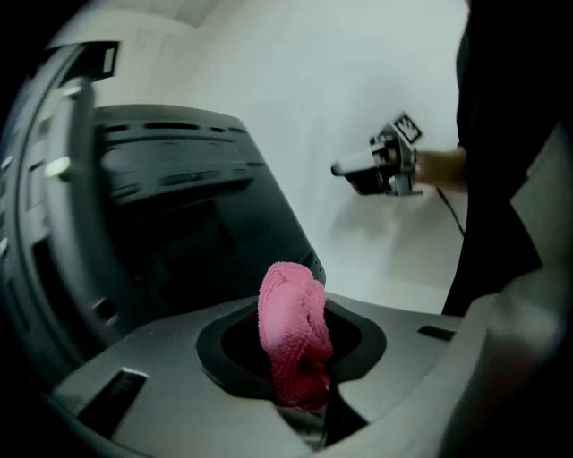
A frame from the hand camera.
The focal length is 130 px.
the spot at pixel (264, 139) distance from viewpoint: 46.8cm
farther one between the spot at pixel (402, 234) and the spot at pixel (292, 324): the spot at pixel (402, 234)
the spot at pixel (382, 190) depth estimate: 23.1cm
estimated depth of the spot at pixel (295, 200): 49.2cm
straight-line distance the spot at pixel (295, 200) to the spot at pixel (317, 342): 45.9cm
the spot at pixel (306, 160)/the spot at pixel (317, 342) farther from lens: the spot at pixel (306, 160)
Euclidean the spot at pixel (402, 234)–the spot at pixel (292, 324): 45.7cm
